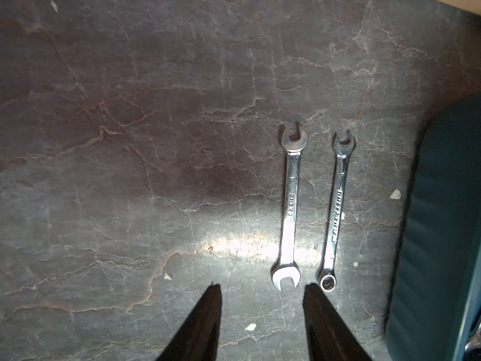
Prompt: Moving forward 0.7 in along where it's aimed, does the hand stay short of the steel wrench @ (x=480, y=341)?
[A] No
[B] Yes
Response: [B]

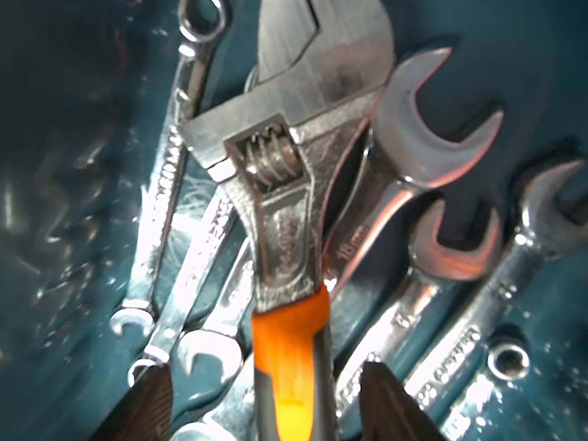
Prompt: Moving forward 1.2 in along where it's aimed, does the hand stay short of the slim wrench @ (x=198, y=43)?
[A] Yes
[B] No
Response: [A]

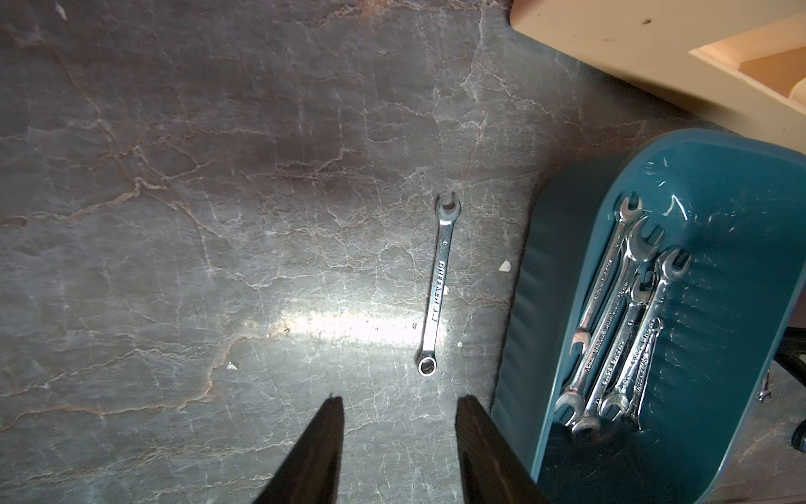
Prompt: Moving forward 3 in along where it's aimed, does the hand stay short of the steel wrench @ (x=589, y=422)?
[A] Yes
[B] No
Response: [A]

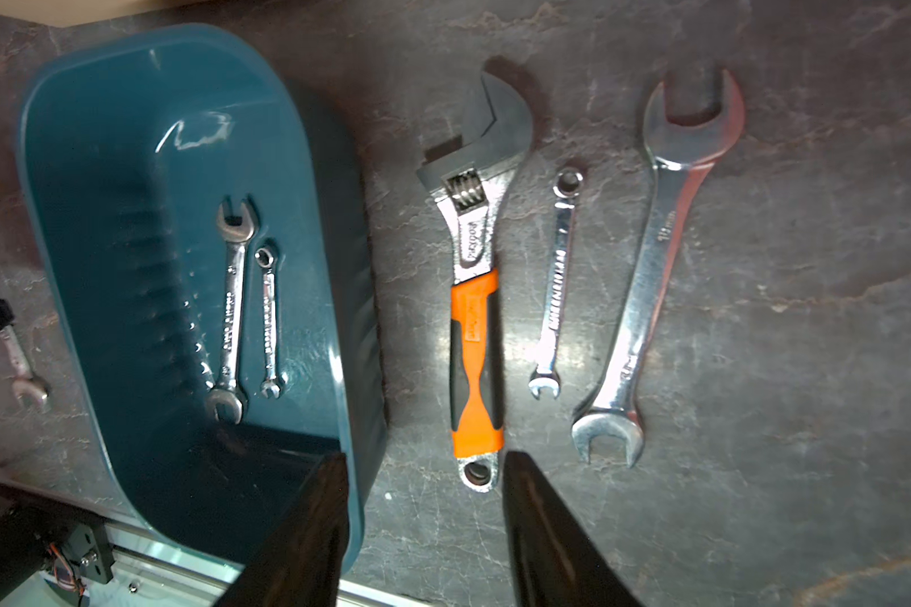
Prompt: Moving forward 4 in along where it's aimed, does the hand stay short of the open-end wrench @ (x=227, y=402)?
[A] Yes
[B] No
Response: [A]

